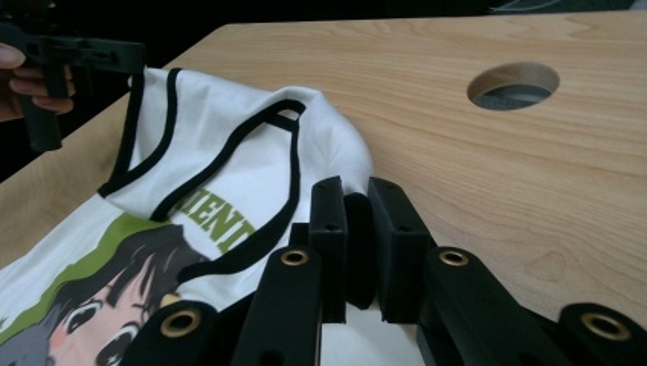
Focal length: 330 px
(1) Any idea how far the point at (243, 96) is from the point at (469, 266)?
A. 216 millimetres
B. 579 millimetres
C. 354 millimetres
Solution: A.
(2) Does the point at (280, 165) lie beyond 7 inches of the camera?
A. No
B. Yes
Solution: B.
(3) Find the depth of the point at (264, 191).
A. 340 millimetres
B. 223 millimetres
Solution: B.
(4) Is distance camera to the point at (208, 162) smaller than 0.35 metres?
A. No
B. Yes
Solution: B.
